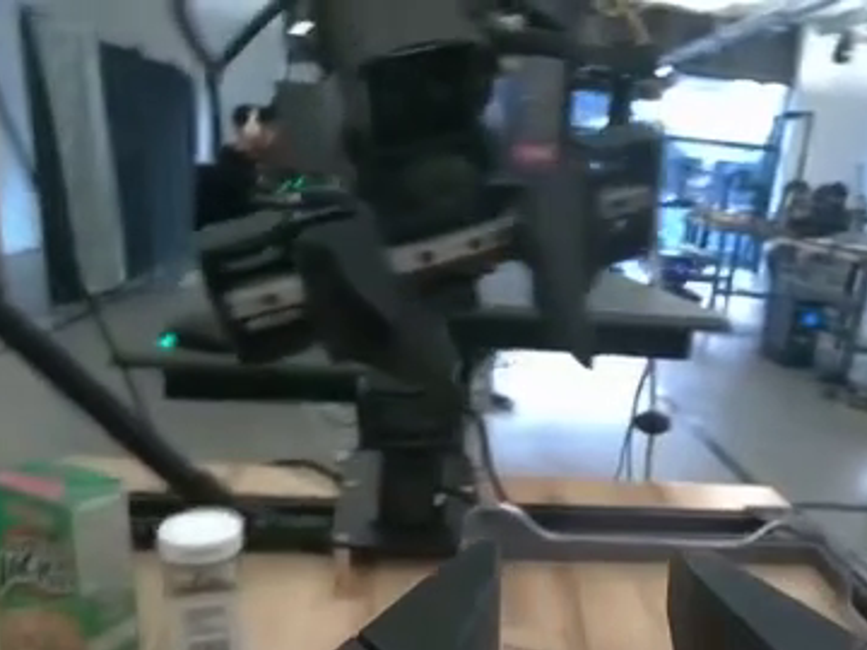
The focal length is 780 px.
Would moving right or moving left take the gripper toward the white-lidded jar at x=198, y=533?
Left
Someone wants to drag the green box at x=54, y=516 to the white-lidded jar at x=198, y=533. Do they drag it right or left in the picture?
Right
